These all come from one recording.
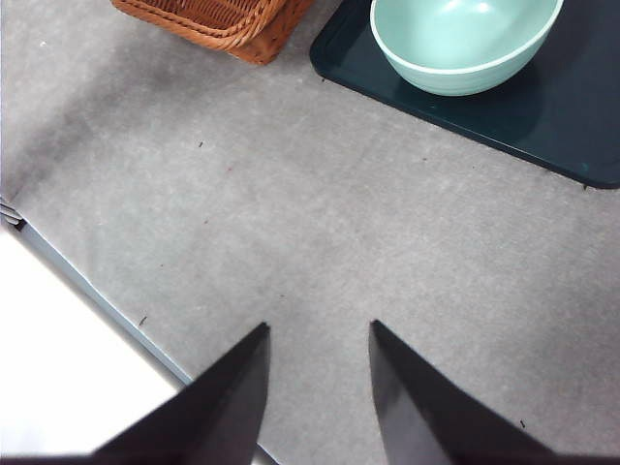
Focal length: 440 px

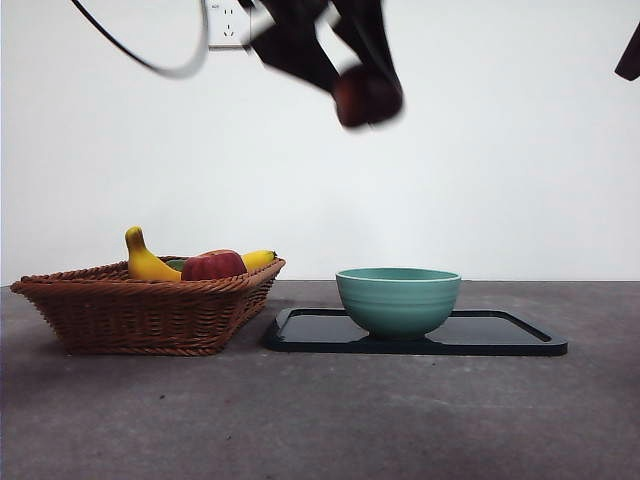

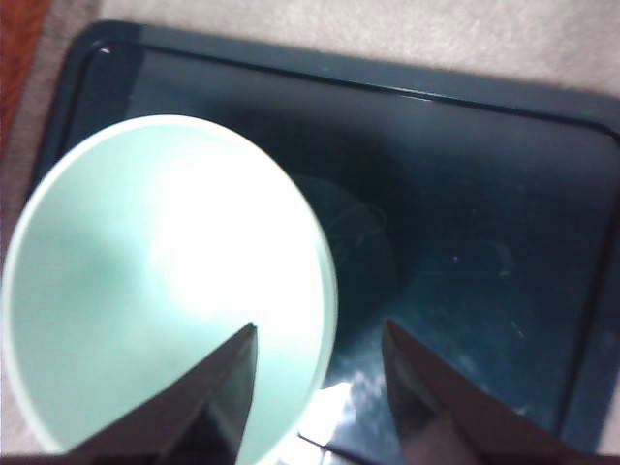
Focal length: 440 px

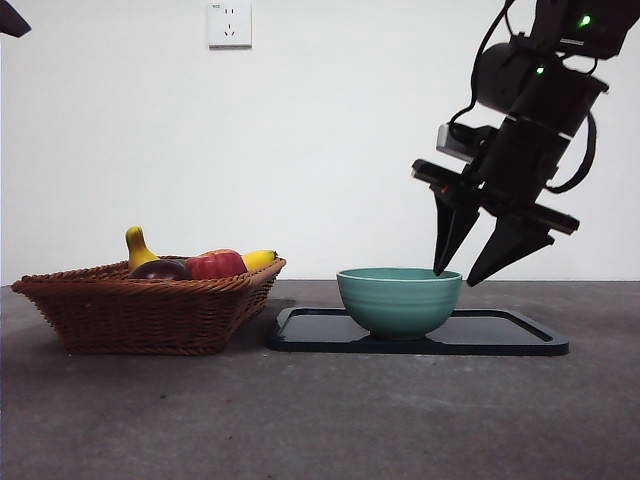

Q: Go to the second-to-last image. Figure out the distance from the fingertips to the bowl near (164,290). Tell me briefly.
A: 10.0 centimetres from the fingertips.
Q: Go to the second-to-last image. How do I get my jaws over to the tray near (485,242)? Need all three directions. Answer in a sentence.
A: The fingertips need to go 6.1 centimetres to the right, 1.0 centimetres up and 4.4 centimetres forward.
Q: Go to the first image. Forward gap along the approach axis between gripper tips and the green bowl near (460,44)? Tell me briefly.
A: Around 26.4 centimetres forward.
